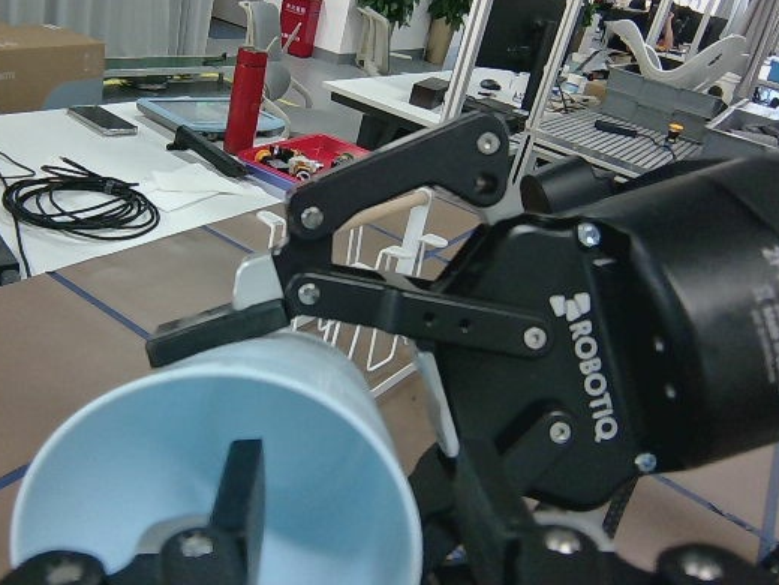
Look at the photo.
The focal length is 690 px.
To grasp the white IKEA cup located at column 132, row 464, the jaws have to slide left.
